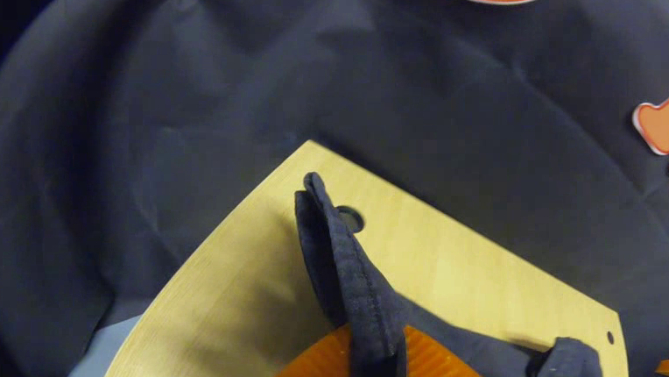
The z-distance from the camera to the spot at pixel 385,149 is 19.6 in.
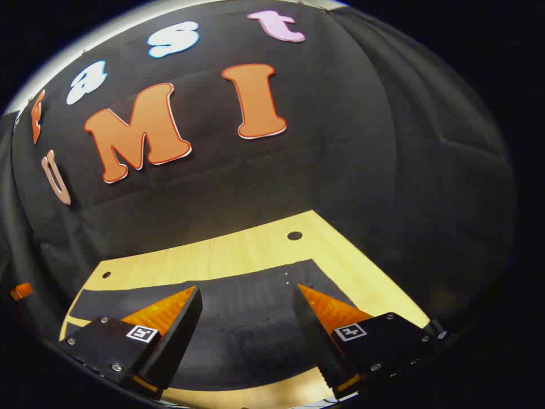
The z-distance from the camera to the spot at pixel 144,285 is 17.5 in.
